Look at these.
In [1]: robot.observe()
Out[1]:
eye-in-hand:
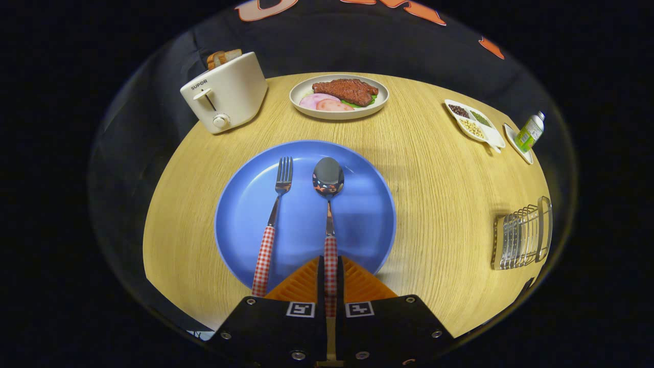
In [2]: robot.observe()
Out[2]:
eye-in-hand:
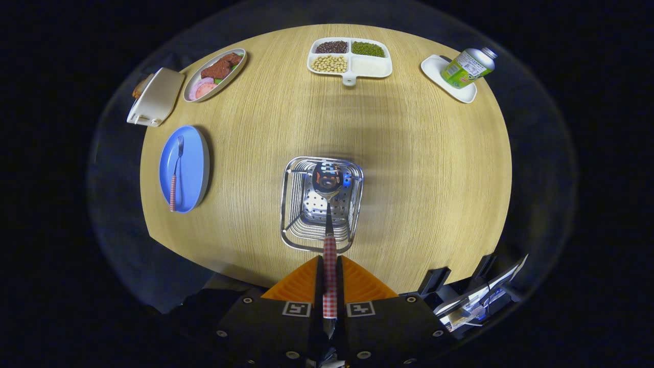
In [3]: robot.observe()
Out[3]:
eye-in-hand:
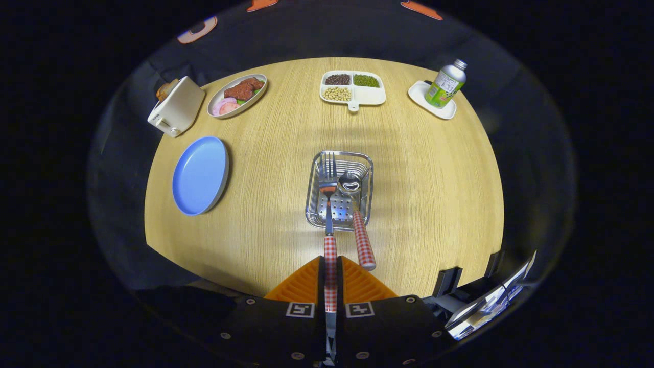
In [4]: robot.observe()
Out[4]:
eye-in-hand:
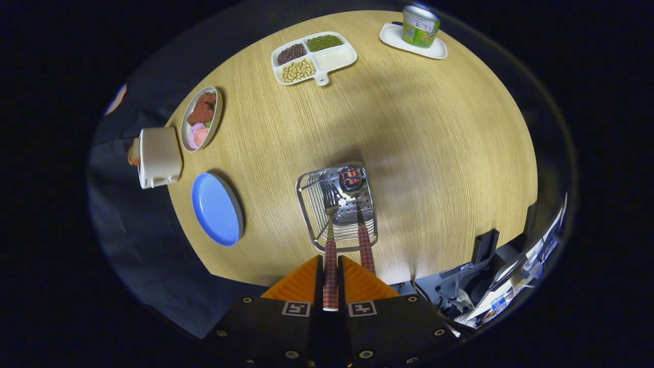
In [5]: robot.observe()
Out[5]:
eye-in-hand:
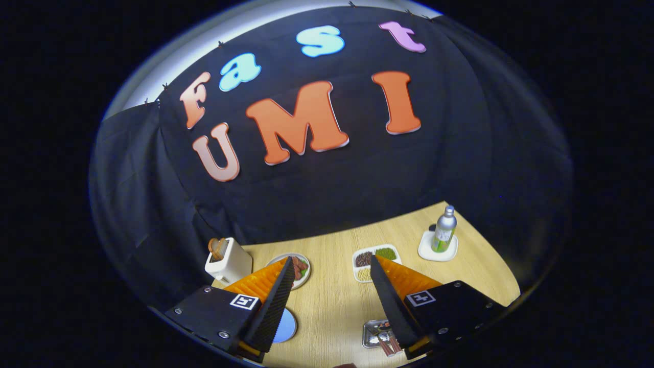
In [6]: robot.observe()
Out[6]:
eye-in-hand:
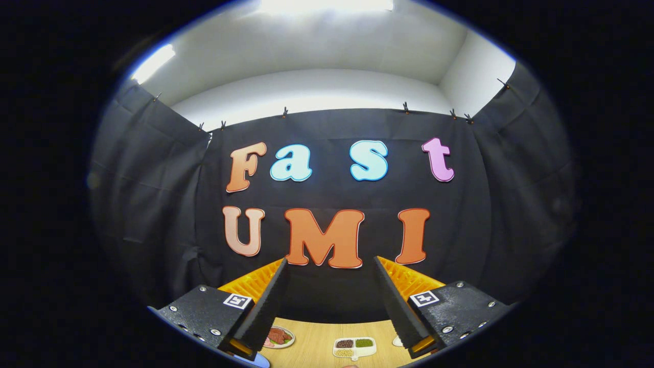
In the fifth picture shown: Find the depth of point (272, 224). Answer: 86.1 centimetres.
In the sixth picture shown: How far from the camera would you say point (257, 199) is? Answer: 79.7 centimetres.
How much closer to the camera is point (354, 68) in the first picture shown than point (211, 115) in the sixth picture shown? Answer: 97.7 centimetres.
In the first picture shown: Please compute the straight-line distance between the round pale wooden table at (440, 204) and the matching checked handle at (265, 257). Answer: 22.3 centimetres.
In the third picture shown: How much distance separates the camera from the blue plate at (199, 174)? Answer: 31.2 centimetres.
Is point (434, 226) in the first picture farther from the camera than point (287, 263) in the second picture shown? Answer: No.
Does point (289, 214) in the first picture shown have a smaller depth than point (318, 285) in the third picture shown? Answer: No.
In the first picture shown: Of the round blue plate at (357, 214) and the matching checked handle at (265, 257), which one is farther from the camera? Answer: The round blue plate.
